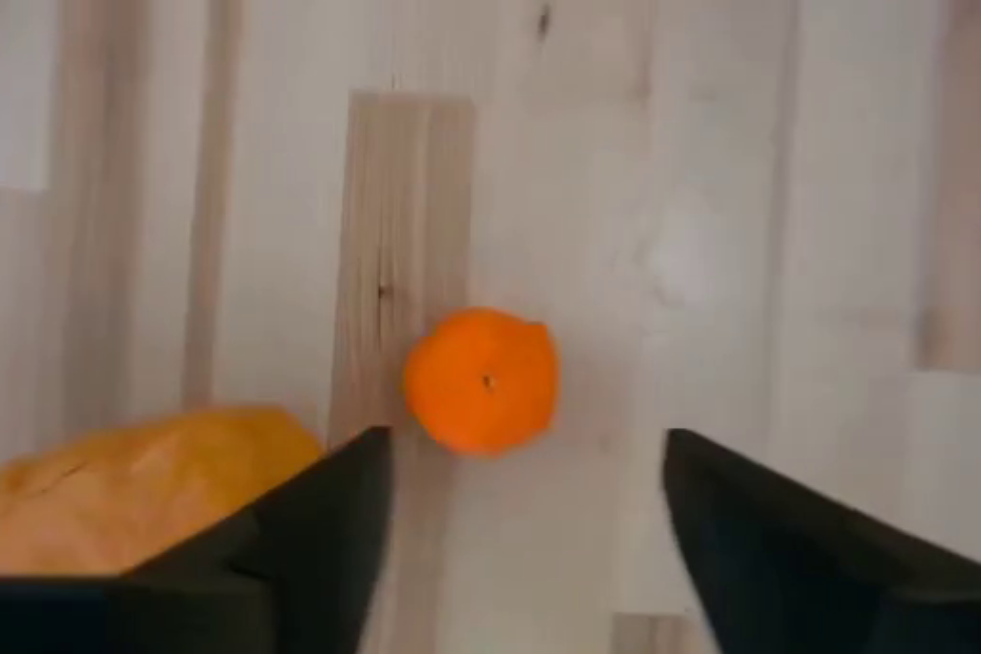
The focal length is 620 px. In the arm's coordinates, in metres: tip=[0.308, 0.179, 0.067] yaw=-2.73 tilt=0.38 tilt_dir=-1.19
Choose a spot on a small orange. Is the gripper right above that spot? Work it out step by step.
Small orange: pixel (482, 379)
Where the gripper would land: (514, 426)
Gap right in the image ≈ -0.008 m
Gap up in the image ≈ 0.012 m
Image right, in the arm's axes = (cos(yaw), sin(yaw)) = (cos(-2.73), sin(-2.73)) = (-0.916, -0.400)
Image up, in the arm's axes = (-sin(yaw), cos(yaw)) = (0.400, -0.916)
Move = gap right × image right + gap up × image up = -0.008 × (-0.916, -0.400) + 0.012 × (0.400, -0.916) = (0.012, -0.008) m
Target = tip + move = (0.308, 0.179) + (0.012, -0.008) = (0.320, 0.171) m
Distance to move = √(0.012² + (-0.008)²) = 0.014 m
Lined up (within 0.02 m)? 0.014 < 0.02, so yes
